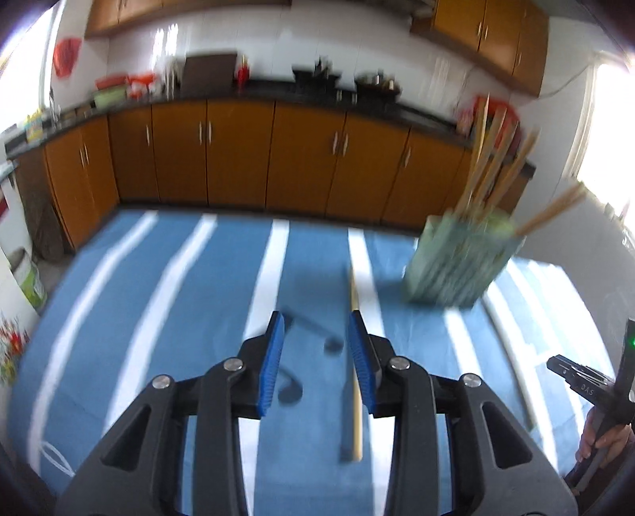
Can you estimate how far the spot at pixel (x=279, y=456) is from the spot at pixel (x=300, y=189)? (Unit: inches) Answer in JSON.
Answer:
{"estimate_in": 54.8}
Between the spot at pixel (x=227, y=59) and the spot at pixel (x=455, y=368), what's the distance? (Unit: inches) Answer in JSON.
Answer:
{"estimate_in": 78.1}
The spot at pixel (x=265, y=421) to the pale green perforated holder seen at (x=460, y=261), how far? (Unit: inches) Answer in JSON.
Answer:
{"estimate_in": 10.6}
